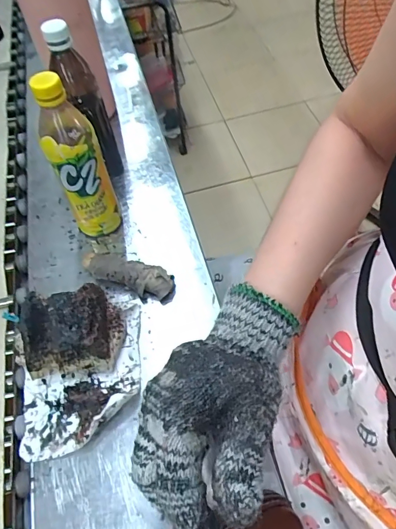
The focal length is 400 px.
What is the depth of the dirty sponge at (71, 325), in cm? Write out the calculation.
Opposite edges: (18, 329), (126, 329)
True size: about 11.4 cm
Size in the image = 126 - 18 = 108 px
Depth = focal length * true size / size in the image = 400 * 11.4 / 108 = 42.2 cm
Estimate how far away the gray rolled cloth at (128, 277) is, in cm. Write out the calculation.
Opposite edges: (82, 264), (174, 289)
True size: about 11.9 cm
Size in the image = sqrt((174 - 82)^2 + (289 - 264)^2) = 95 px
Depth = focal length * true size / size in the image = 400 * 11.9 / 95 = 50.1 cm
